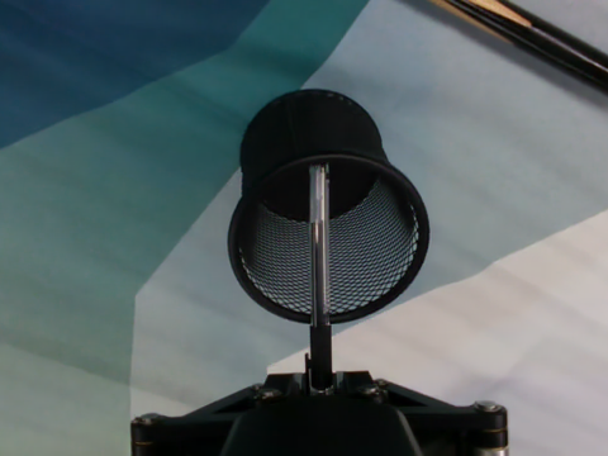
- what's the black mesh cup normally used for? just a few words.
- holding pens and pencils
- What distance separates the long brown-and-black stick at <547, 46> from the camera? Answer in a sentence.
- It's about 11.8 inches away.
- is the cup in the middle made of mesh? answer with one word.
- yes
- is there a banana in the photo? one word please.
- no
